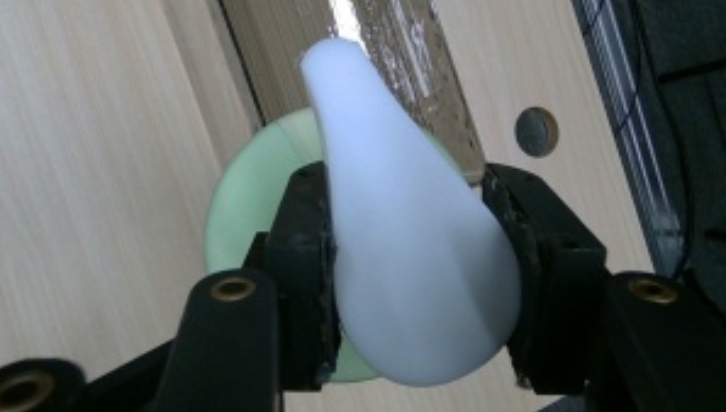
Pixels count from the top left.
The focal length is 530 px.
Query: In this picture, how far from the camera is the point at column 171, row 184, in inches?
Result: 16.4 inches
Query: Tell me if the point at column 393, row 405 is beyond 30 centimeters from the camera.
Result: yes
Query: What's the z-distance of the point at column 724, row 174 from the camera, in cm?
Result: 136.0 centimeters
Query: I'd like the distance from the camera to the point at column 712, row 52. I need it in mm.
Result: 1346 millimeters
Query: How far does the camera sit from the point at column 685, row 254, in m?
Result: 1.324 meters
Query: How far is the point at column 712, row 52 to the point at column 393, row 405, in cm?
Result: 137.4 centimeters
